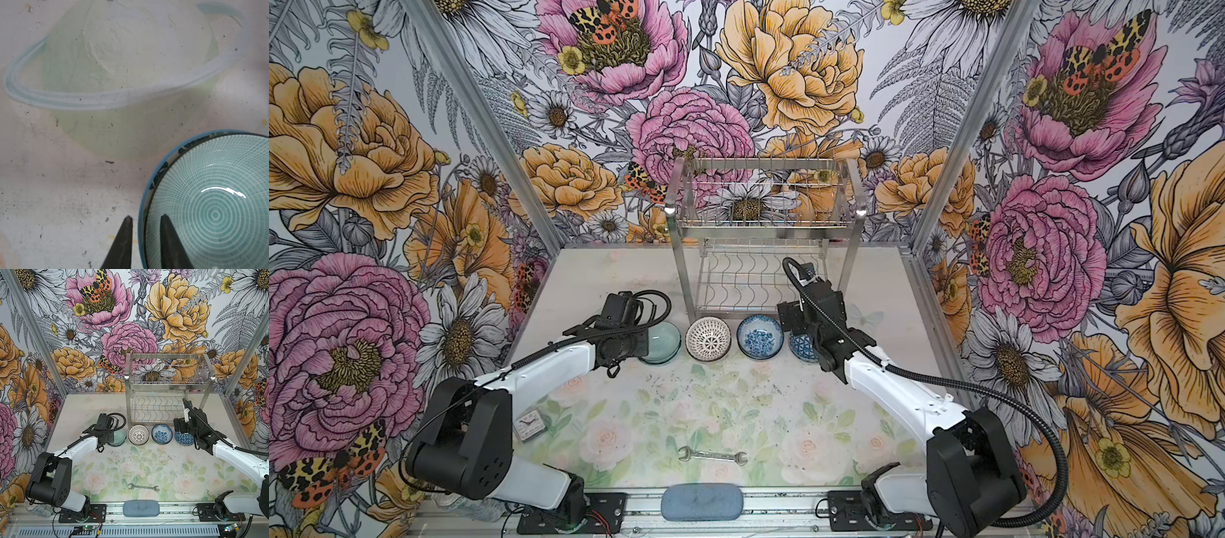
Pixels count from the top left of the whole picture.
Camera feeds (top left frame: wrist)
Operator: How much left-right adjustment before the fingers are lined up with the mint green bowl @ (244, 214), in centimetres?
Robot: Just about 7.6 cm to the right.
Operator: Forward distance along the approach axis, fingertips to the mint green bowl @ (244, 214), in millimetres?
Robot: Looks like 21 mm.
